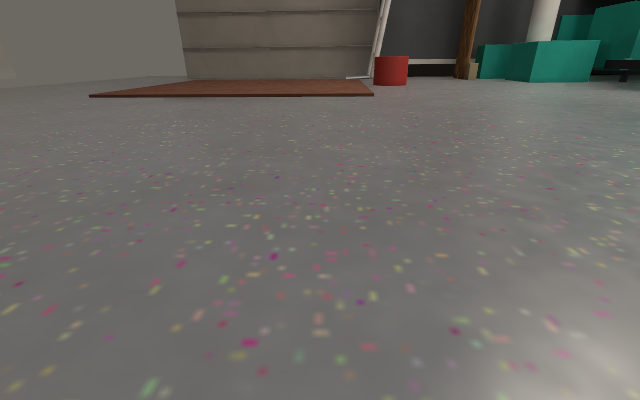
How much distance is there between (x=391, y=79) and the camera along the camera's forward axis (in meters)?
2.597

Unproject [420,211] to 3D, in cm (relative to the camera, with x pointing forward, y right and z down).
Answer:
(45.1, 14.2, 1.6)

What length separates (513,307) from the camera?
0.903 feet

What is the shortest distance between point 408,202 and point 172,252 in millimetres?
326

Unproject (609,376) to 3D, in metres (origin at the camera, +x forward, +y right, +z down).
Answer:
(0.215, 0.194, 0.119)

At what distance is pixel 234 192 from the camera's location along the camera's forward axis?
20.59 inches

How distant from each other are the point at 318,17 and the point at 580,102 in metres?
3.077

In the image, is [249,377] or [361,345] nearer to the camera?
[249,377]

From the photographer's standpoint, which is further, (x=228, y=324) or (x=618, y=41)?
(x=618, y=41)

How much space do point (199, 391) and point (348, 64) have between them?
418.8cm

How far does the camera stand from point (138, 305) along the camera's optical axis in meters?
0.282

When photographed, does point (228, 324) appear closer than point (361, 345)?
No

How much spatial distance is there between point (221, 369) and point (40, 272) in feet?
0.807

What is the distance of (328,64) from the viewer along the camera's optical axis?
3975 mm

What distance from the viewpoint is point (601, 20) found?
280.6cm

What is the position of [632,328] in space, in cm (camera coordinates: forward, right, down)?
(25.3, 24.7, 10.1)

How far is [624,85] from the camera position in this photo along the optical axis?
2.446m

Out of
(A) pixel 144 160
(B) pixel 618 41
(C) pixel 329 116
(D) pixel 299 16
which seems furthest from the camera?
(D) pixel 299 16

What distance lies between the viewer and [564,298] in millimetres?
285

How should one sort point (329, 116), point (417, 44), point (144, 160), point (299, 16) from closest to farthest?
point (144, 160) < point (329, 116) < point (417, 44) < point (299, 16)

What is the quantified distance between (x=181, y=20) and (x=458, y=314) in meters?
4.611

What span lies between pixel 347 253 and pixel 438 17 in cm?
382.9

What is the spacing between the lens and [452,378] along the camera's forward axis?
21.5cm
